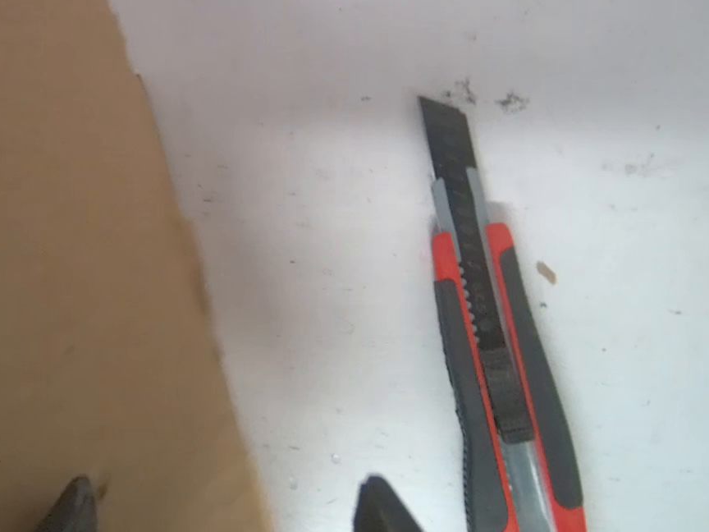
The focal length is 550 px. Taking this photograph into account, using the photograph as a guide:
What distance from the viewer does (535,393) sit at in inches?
9.17

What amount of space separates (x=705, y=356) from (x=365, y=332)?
12.5 cm

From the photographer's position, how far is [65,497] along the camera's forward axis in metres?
0.083

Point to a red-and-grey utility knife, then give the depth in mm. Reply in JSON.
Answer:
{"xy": [500, 387], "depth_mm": 231}

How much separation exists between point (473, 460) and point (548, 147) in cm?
11.9

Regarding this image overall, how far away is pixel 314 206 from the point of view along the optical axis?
240 millimetres

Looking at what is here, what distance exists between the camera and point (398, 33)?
0.240 meters

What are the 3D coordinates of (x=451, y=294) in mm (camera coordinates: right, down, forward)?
(35, 9, 233)

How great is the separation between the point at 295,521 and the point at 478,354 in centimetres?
9.9

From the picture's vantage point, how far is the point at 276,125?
0.782 feet

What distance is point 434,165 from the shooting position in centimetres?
23.5

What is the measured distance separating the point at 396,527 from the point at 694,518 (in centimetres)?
20.5

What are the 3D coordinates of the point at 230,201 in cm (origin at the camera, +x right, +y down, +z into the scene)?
(-5.5, -2.7, 23.8)

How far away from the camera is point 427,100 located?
236 mm

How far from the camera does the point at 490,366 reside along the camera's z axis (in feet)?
0.756
